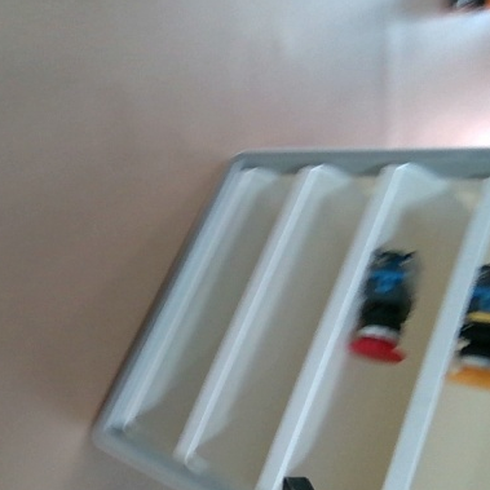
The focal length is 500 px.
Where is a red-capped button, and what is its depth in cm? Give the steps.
Position in the image: (382, 310)
Opposite edges: (374, 360), (395, 251)
Size in pixels = √((395 − 374)² + (360 − 251)²) = 111 px
Actual size ≈ 8.1 cm
Depth = focal length × actual size ÷ size in pixels = 500 × 8.1 ÷ 111 = 36.5 cm
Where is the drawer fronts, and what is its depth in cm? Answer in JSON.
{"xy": [270, 323], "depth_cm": 37.9}
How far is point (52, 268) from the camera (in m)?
0.338
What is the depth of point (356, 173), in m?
0.389
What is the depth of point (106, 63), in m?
0.338
